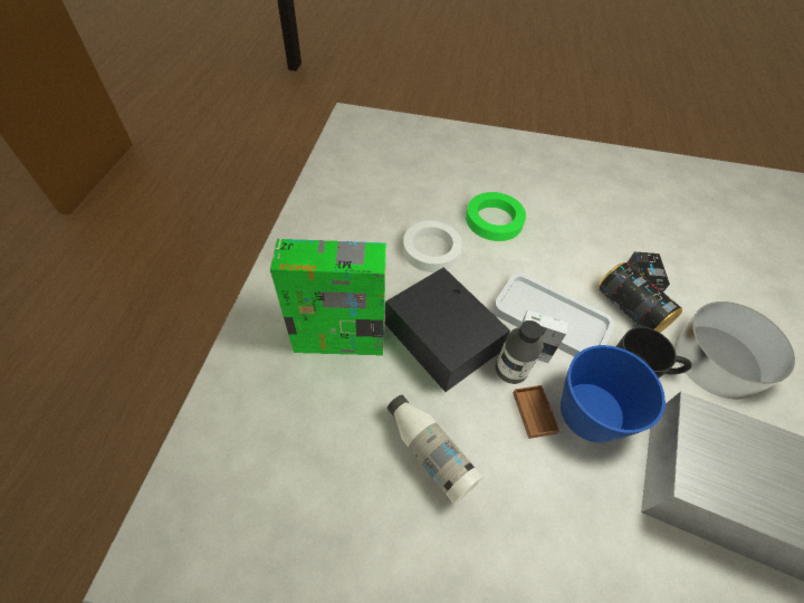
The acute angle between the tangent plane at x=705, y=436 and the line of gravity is 90°.
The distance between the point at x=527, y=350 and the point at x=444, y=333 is 12.2 cm.
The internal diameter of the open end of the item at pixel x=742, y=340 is 14.1 cm.
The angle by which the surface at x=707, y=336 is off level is 0°.
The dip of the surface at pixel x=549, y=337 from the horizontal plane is 90°.
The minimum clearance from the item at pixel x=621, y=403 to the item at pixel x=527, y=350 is 4.2 cm.
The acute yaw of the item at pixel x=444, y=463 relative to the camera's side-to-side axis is 52°.
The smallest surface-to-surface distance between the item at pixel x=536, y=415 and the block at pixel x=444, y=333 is 6.2 cm.
